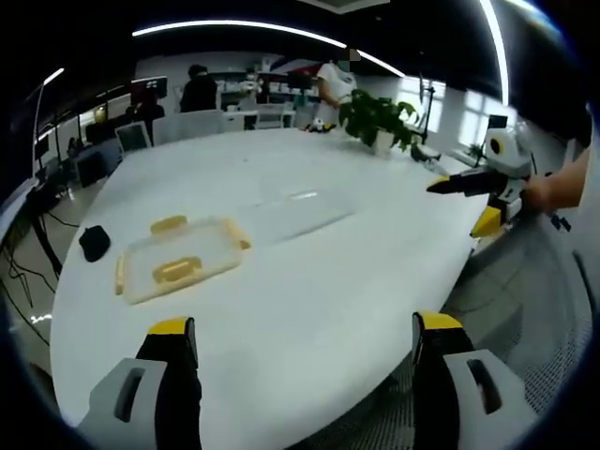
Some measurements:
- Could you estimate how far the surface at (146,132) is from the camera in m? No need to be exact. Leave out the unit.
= 1.27
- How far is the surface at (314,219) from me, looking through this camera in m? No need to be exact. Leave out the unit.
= 0.33
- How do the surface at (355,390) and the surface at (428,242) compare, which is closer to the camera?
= surface at (355,390)
